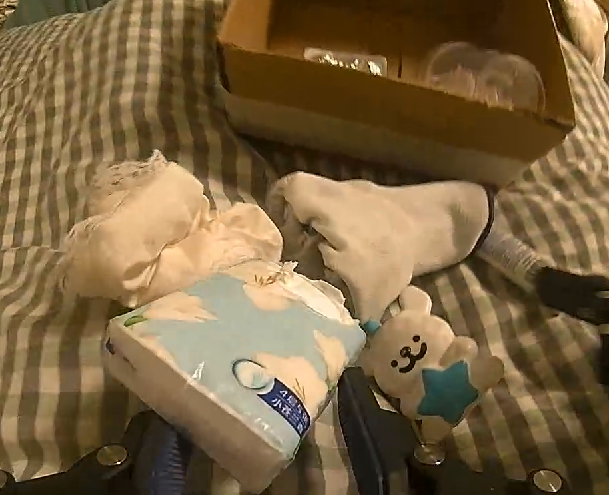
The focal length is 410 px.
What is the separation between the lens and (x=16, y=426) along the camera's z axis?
4.70 inches

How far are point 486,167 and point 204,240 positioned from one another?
20.6cm

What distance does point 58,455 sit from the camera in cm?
11.9

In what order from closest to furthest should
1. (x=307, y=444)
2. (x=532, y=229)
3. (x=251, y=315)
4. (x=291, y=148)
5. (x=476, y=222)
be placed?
(x=251, y=315) → (x=307, y=444) → (x=476, y=222) → (x=532, y=229) → (x=291, y=148)

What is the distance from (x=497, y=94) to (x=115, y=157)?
0.261m

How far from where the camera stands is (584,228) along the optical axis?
23.2cm

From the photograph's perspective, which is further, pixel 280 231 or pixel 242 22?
pixel 242 22

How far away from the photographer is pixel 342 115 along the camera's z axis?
23.7 cm

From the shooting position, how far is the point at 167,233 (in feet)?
0.417

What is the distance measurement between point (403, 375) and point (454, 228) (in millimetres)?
97

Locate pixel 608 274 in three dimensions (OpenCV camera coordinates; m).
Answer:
(0.196, 0.014, 0.210)

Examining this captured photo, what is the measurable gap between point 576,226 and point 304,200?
192 millimetres

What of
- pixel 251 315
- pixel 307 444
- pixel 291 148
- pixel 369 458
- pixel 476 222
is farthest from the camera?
pixel 291 148

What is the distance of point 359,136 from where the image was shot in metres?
0.255

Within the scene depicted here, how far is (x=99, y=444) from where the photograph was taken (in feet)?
0.398

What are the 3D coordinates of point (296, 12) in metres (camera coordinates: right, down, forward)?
(-0.003, -0.224, 0.345)

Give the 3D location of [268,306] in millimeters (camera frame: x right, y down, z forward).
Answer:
(-10, 16, 112)

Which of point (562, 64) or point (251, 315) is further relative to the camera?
point (562, 64)

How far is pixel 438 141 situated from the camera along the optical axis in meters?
0.243

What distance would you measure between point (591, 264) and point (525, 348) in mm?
83

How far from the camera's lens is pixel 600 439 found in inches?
5.58

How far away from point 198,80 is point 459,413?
11.00 inches

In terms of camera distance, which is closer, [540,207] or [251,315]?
[251,315]
